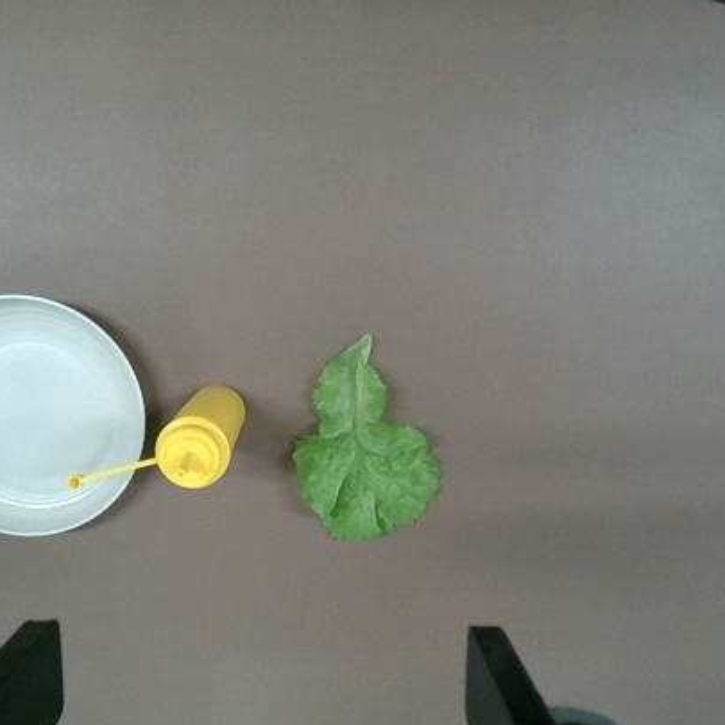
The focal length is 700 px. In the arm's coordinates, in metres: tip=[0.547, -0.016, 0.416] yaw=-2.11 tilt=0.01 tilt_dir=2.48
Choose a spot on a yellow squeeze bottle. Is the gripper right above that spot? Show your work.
Yellow squeeze bottle: pixel (197, 441)
Spot straight below the gripper: (298, 399)
Gap right in the image ≈ -0.061 m
Gap up in the image ≈ -0.005 m
Image right, in the arm's axes = (cos(yaw), sin(yaw)) = (cos(-2.11), sin(-2.11)) = (-0.513, -0.858)
Image up, in the arm's axes = (-sin(yaw), cos(yaw)) = (0.858, -0.513)
Move = gap right × image right + gap up × image up = -0.061 × (-0.513, -0.858) + (-0.005) × (0.858, -0.513) = (0.027, 0.055) m
Goal = tip + move = (0.547, -0.016) + (0.027, 0.055) = (0.574, 0.039) m
Distance to move = √(0.027² + 0.055²) = 0.061 m
Lined up (within 0.02 m)? 0.061 ≥ 0.02, so no
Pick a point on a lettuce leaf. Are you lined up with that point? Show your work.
Lettuce leaf: pixel (369, 475)
Spot straight below the gripper: (298, 399)
Gap right in the image ≈ 0.058 m
Gap up in the image ≈ -0.061 m
Image right, in the arm's axes = (cos(yaw), sin(yaw)) = (cos(-2.11), sin(-2.11)) = (-0.513, -0.858)
Image up, in the arm's axes = (-sin(yaw), cos(yaw)) = (0.858, -0.513)
Move = gap right × image right + gap up × image up = 0.058 × (-0.513, -0.858) + (-0.061) × (0.858, -0.513) = (-0.082, -0.018) m
Goal = tip + move = (0.547, -0.016) + (-0.082, -0.018) = (0.465, -0.034) m
Distance to move = √((-0.082)² + (-0.018)²) = 0.084 m
Lined up (within 0.02 m)? 0.084 ≥ 0.02, so no
